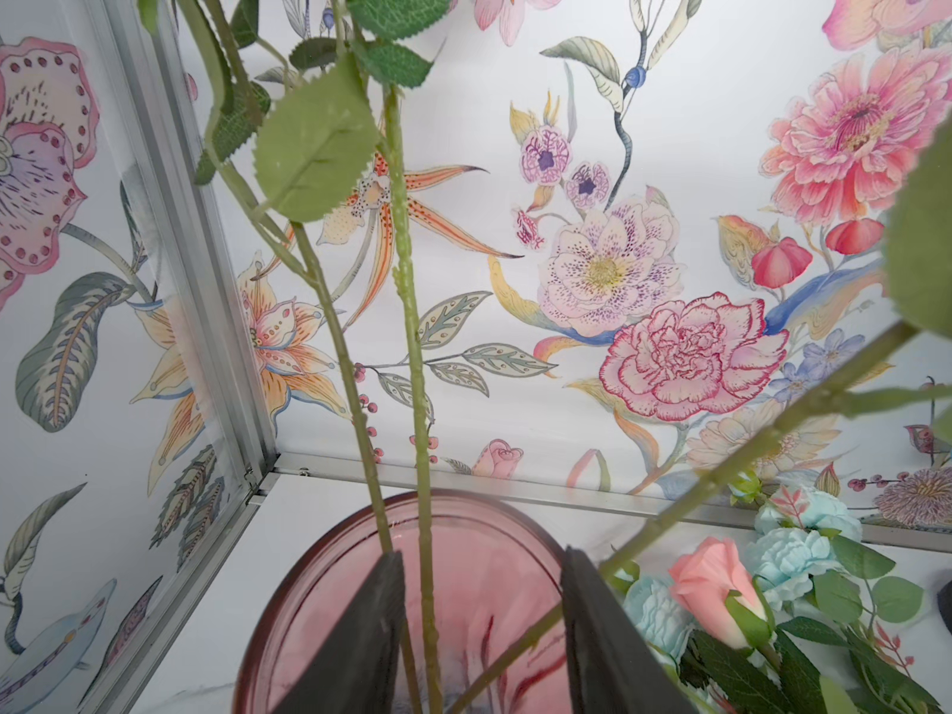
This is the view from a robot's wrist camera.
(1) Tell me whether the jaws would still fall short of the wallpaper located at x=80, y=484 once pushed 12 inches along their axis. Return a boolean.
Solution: False
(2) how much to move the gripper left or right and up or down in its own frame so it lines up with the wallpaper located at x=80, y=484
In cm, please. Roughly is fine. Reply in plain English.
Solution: To line the gripper up with the wallpaper located at x=80, y=484 in its own frame, it should move 29 centimeters to the left and 12 centimeters down.
